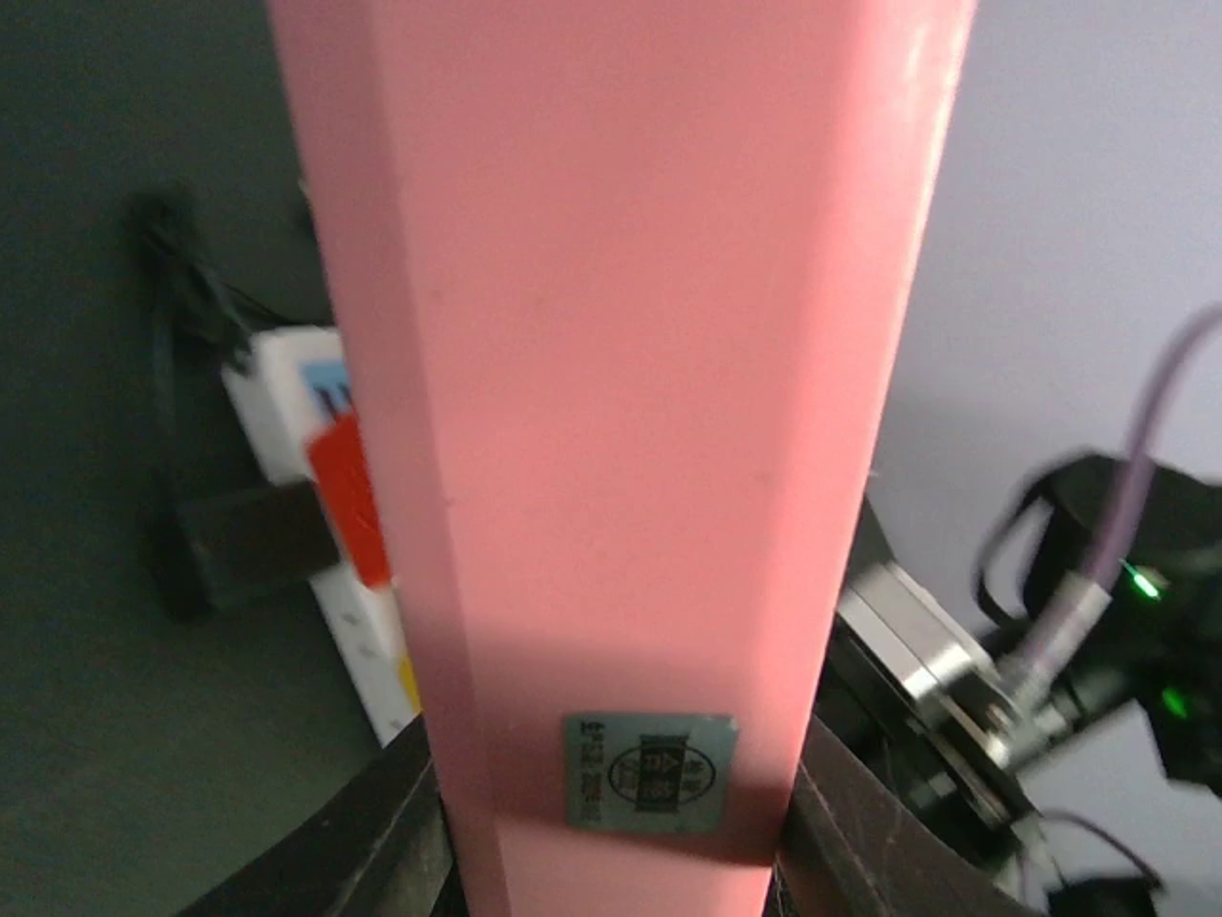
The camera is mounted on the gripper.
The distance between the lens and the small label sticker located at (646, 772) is 6.7 centimeters.
